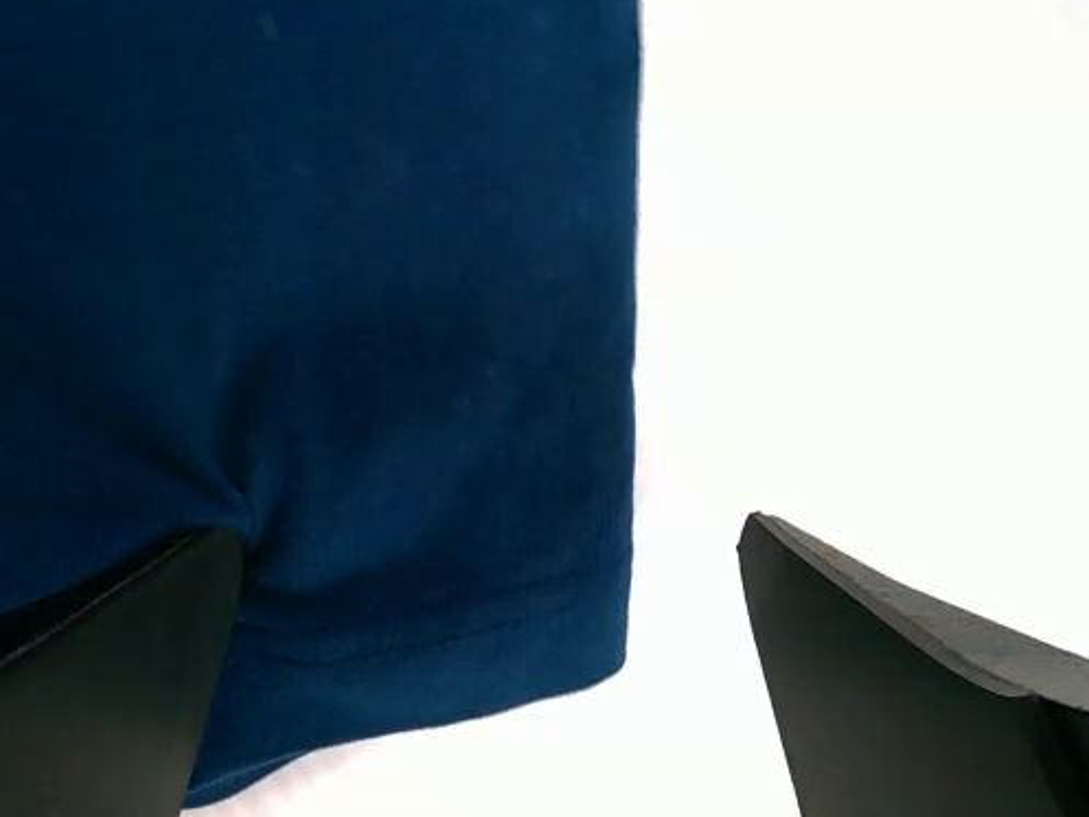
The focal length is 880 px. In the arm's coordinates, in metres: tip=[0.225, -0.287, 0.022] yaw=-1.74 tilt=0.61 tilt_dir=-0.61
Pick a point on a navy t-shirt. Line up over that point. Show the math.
Navy t-shirt: pixel (215, 213)
Spot straight below the gripper: (449, 495)
Offset right in the picture ≈ -0.036 m
Offset up in the picture ≈ 0.053 m
Picture right, in the arm's axes = (cos(yaw), sin(yaw)) = (cos(-1.74), sin(-1.74)) = (-0.168, -0.986)
Picture up, in the arm's axes = (-sin(yaw), cos(yaw)) = (0.986, -0.168)
Move = offset right * picture right + offset up * picture up = -0.036 * (-0.168, -0.986) + 0.053 * (0.986, -0.168) = (0.058, 0.027) m
Goal = tip + move = (0.225, -0.287) + (0.058, 0.027) = (0.283, -0.260) m
Distance to move = sqrt(0.058^2 + 0.027^2) = 0.064 m
Lined up before the move (within 0.02 m)? 0.064 >= 0.02, so no
